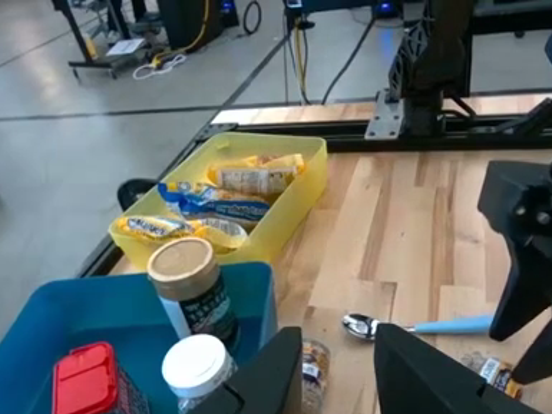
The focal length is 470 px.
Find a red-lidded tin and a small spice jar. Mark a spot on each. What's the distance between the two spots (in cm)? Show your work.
Red-lidded tin: at (99, 410), depth ≈ 33.4 cm
Small spice jar: at (182, 267), depth ≈ 39.8 cm
Offset in the image plane ≈ 11.2 cm
Depth offset = 39.8 − 33.4 = 6.4 cm
Straight-line distance = √(offset in the image plane² + depth offset²) = √(11.2² + 6.4²) = 12.9 cm
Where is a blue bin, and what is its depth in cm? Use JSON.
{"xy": [81, 313], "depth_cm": 49.9}
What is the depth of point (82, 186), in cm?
277.2
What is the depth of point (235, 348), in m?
0.454
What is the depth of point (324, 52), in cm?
367.4
